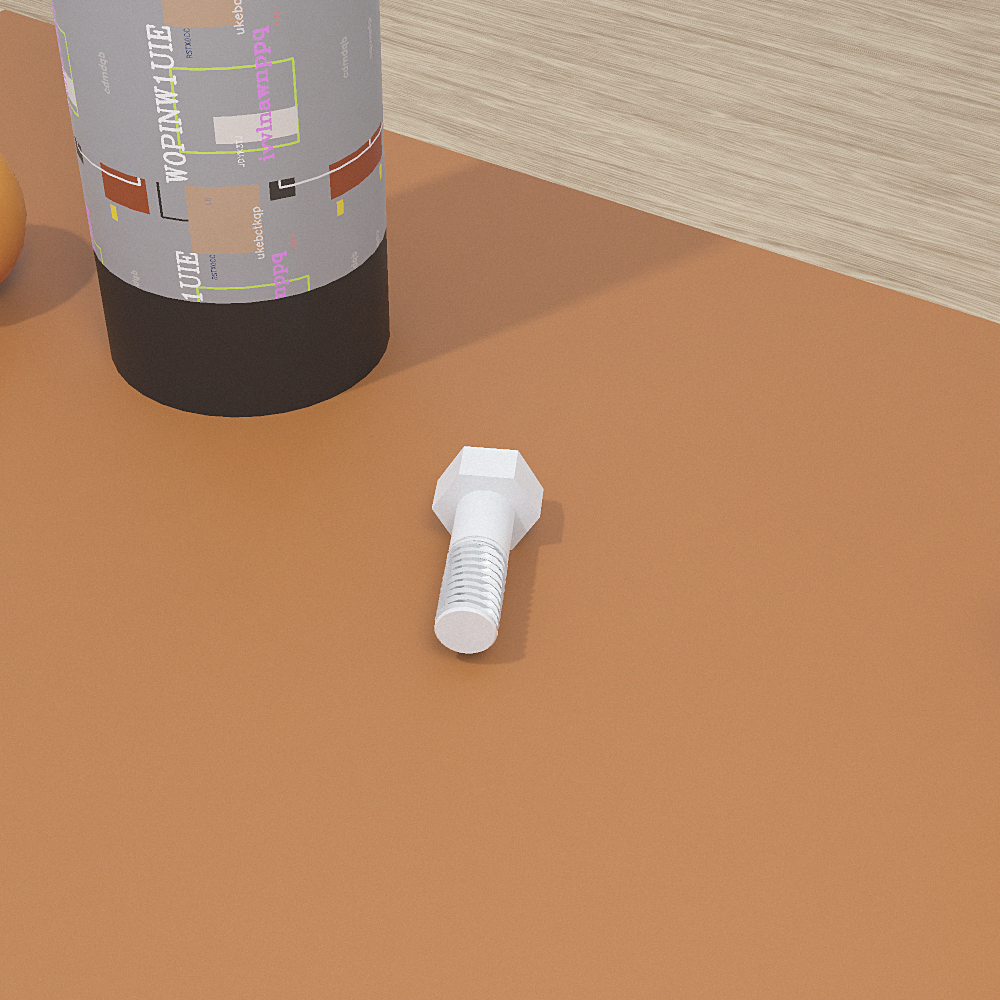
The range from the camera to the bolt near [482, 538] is 40.1 centimetres.
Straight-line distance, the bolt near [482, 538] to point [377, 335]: 11.0 centimetres.
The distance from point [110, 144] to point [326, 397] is 9.8 centimetres.
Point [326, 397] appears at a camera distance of 47.8 centimetres.
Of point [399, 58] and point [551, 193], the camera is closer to point [551, 193].
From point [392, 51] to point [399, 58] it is 2.7 centimetres.
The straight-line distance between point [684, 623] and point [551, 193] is 22.4 centimetres.
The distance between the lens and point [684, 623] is 40.8 centimetres.
